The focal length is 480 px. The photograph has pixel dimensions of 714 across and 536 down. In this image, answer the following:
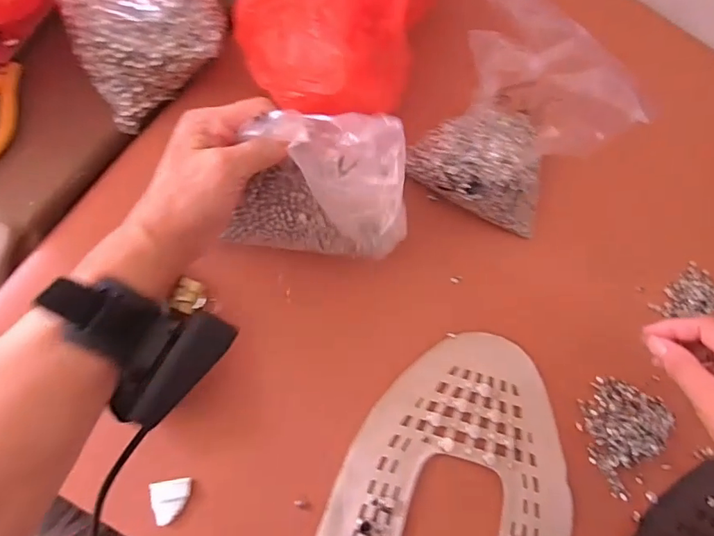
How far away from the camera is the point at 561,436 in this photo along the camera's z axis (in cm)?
42.7

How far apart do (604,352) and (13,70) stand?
1.859 ft

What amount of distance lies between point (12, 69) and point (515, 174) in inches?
16.59

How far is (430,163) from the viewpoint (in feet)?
1.341

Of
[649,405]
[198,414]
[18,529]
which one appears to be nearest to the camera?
[18,529]

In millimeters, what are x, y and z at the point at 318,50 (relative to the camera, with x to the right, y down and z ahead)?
(-28, -160, 345)

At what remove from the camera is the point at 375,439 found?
40.9 centimetres

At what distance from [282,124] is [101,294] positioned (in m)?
0.133

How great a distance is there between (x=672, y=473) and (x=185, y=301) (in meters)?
0.445

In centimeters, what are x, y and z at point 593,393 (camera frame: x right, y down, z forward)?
(21.6, 11.2, 43.6)

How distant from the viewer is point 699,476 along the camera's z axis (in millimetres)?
428

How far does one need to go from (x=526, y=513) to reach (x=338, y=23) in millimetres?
419

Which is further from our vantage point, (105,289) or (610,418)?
(610,418)

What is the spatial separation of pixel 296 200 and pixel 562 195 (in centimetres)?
26.2

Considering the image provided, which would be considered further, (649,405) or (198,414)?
(649,405)

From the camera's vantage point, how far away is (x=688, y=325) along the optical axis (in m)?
0.308

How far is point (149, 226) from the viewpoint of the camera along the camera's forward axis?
27.4 cm

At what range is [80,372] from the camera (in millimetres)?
253

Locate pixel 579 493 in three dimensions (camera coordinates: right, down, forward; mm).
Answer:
(192, 191, 421)

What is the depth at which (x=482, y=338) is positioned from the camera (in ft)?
1.412

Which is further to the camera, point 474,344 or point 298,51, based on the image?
point 474,344

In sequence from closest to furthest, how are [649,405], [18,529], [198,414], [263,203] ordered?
1. [18,529]
2. [263,203]
3. [198,414]
4. [649,405]

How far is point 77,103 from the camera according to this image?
407 mm
